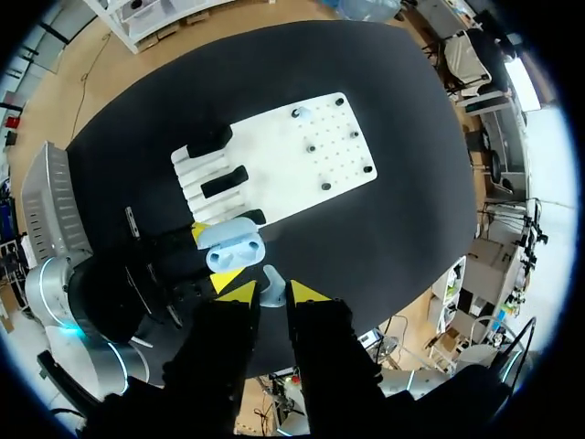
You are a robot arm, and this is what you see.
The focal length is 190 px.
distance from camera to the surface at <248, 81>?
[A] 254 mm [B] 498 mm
A
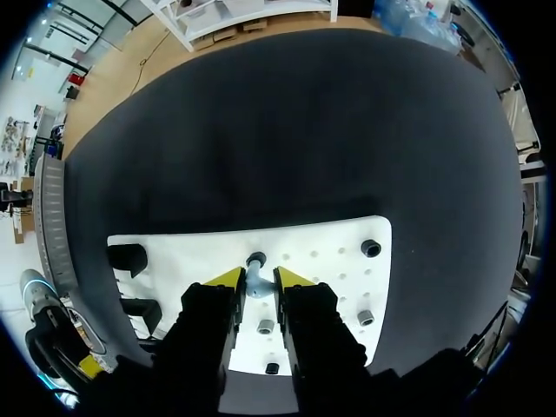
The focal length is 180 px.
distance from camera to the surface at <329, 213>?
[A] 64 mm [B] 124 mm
B
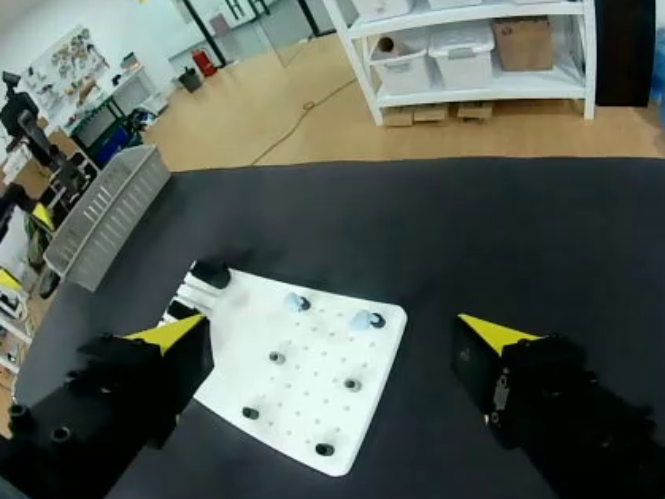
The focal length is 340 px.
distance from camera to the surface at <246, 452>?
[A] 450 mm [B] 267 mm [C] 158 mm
B
